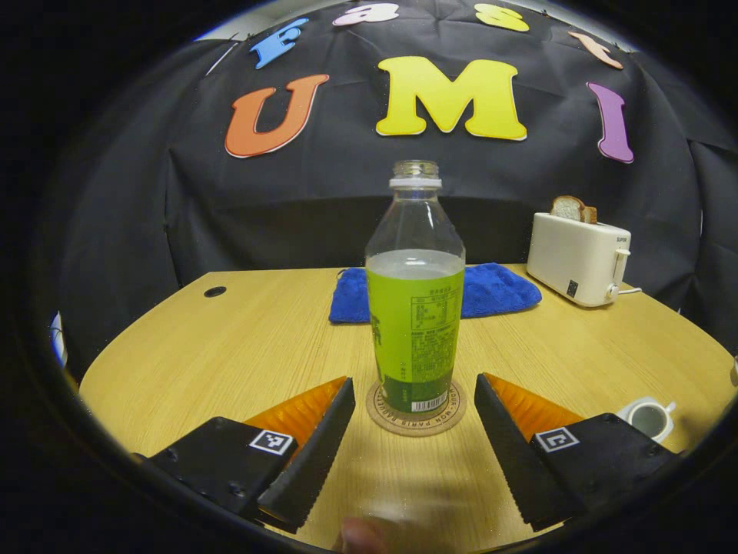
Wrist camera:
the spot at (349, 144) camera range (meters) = 0.462
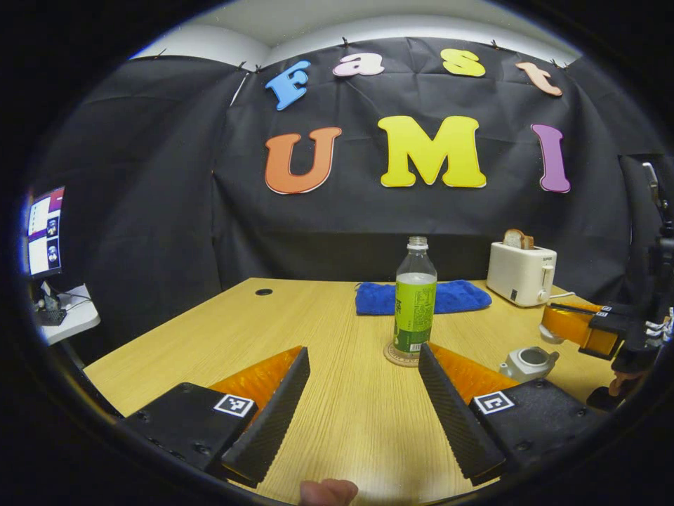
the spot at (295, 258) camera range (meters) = 0.741
